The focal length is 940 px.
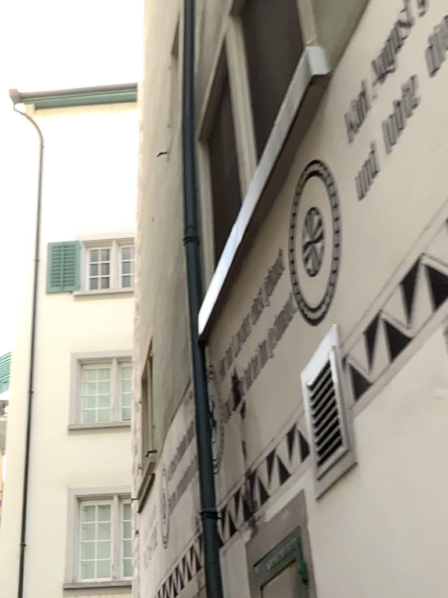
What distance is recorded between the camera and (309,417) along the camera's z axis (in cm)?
394

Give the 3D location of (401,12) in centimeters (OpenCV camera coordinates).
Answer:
(58, -93, 305)

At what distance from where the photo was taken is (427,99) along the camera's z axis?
2.83m

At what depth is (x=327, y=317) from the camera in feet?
12.5

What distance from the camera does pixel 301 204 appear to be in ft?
13.6

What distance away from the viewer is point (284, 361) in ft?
14.6

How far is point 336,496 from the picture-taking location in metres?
3.72

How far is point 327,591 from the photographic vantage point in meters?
3.79

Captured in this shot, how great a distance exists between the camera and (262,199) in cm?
483

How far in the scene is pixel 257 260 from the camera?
4945 mm
